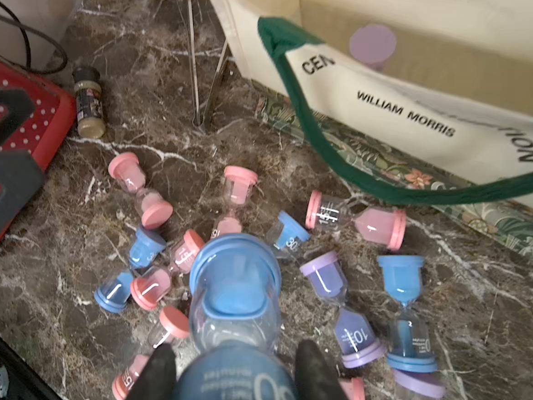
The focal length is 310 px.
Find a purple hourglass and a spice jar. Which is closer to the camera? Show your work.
Purple hourglass: at (372, 45), depth ≈ 30.6 cm
Spice jar: at (89, 100), depth ≈ 47.9 cm
Comparison: 30.6 < 47.9
Answer: purple hourglass
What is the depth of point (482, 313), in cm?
31.2
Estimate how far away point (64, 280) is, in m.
0.452
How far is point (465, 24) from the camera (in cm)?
28.6
